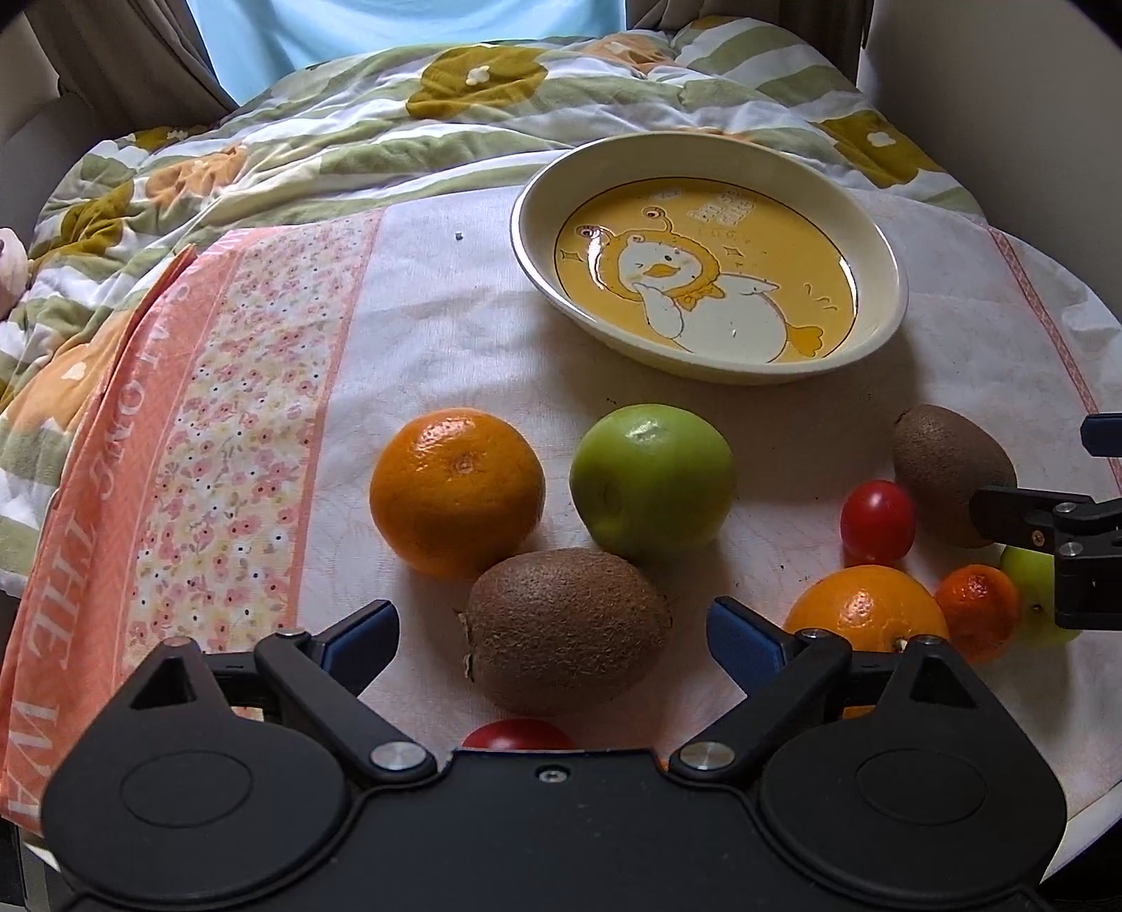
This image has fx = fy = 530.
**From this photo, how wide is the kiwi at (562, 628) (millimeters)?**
Maybe 62 mm.

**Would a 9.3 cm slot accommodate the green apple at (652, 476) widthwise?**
Yep

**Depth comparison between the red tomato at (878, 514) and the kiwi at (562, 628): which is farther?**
The red tomato sits farther back.

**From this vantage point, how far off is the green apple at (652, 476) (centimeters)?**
Looks like 15 cm.

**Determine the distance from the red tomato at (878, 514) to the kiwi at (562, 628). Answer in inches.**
About 5 in apart.

